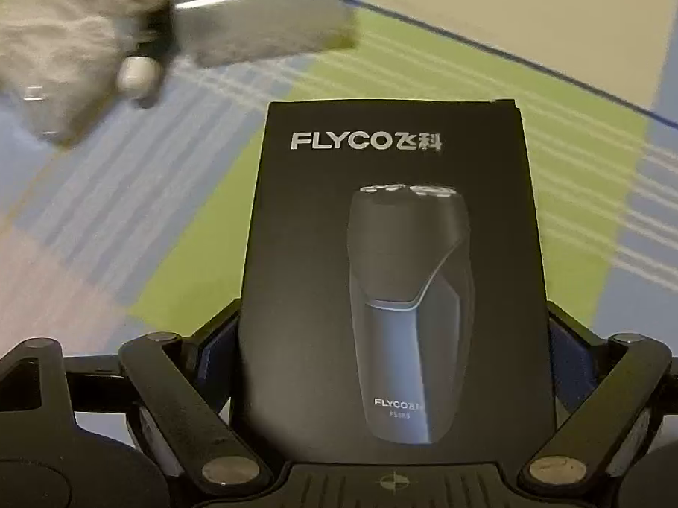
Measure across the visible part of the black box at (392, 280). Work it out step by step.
Real size ≈ 6.6 cm
Endpoints: (245, 272), (544, 289)
Size in the image = √((544 − 245)² + (289 − 272)²) = 299 px
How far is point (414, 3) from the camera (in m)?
0.26
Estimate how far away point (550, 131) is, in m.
0.23
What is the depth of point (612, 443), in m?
0.06
